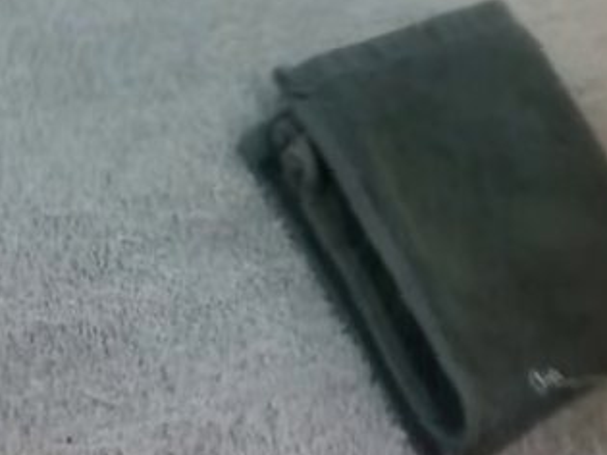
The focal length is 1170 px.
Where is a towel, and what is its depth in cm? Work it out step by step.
Position in the image: (453, 193)
Edge pixels: (363, 43), (568, 399)
Apparent size = √((568 - 363)² + (399 - 43)²) = 411 px
Real size ≈ 14.6 cm
Distance = focal length × real size / apparent size = 1170 × 14.6 / 411 = 41.6 cm
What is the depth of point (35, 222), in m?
0.374
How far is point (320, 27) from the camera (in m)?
0.477
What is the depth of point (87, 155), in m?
0.395
